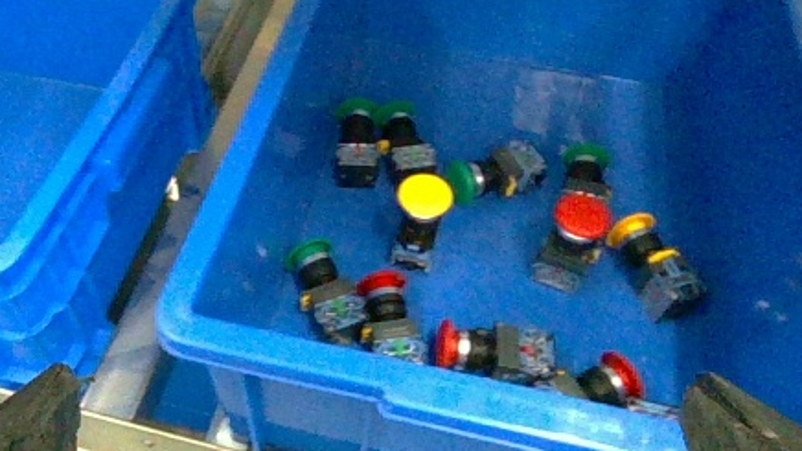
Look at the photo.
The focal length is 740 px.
Input: How far does the hand have to reach forward to get level with the yellow button near (425, 196)? Use m. A rough figure will do.
Output: Roughly 0.39m
Input: Checking alignment with the yellow button near (425, 196): does the arm go left or right?
Output: Right
